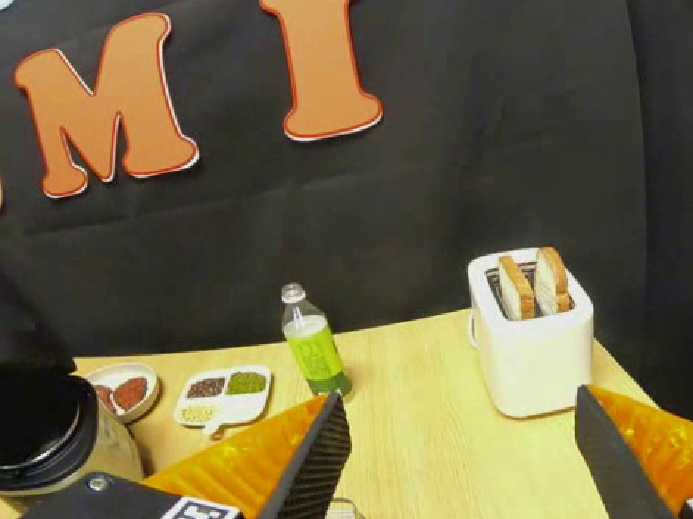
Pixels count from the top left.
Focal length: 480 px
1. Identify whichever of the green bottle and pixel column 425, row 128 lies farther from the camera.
Pixel column 425, row 128.
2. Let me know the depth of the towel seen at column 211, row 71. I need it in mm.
Not in the image.
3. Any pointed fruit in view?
No.
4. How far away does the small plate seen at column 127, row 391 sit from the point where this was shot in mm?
795 mm.
